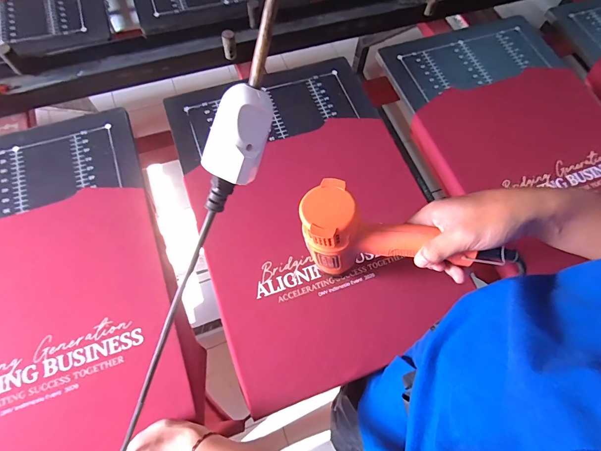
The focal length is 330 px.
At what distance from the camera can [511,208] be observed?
0.306 meters

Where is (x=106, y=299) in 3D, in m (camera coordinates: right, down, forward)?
(-0.301, 0.115, 0.521)

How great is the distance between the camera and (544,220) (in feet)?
1.029

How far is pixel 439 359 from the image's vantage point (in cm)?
36.9

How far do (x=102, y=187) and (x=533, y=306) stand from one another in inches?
25.08

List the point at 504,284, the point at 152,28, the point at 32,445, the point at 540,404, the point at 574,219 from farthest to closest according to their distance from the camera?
1. the point at 152,28
2. the point at 32,445
3. the point at 504,284
4. the point at 574,219
5. the point at 540,404

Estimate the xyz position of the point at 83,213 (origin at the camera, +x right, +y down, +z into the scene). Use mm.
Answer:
(-367, -21, 565)

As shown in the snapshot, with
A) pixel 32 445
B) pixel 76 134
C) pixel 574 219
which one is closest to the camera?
pixel 574 219

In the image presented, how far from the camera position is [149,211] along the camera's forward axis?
57.7 cm

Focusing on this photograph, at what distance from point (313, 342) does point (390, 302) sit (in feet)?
0.460

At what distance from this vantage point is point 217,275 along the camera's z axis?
539 mm

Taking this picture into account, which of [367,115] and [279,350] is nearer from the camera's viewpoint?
[279,350]

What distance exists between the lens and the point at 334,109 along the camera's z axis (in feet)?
2.273

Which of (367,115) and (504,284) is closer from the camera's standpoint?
(504,284)

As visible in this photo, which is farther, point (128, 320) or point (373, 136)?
point (373, 136)

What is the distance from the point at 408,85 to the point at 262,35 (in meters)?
0.607

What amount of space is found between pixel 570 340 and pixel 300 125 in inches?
21.03

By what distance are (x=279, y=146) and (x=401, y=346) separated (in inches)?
16.27

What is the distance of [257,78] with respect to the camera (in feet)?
0.737

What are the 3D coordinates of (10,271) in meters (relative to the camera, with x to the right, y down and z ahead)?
(-0.458, 0.073, 0.529)

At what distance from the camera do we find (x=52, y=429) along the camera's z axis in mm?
452

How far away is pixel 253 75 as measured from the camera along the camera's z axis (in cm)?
22.4

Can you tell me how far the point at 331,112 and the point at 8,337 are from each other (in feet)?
2.169
